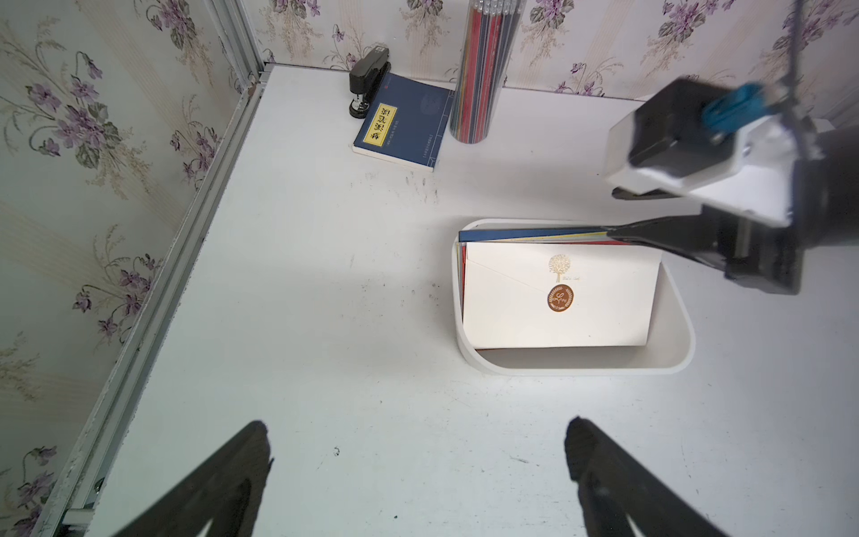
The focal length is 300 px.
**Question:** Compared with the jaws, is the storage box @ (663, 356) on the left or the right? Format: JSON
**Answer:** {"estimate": "right"}

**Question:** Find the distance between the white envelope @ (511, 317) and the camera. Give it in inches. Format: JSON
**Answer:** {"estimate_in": 12.6}

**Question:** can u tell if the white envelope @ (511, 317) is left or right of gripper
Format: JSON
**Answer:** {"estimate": "right"}

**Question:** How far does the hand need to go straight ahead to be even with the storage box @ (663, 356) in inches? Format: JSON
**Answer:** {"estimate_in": 7.4}

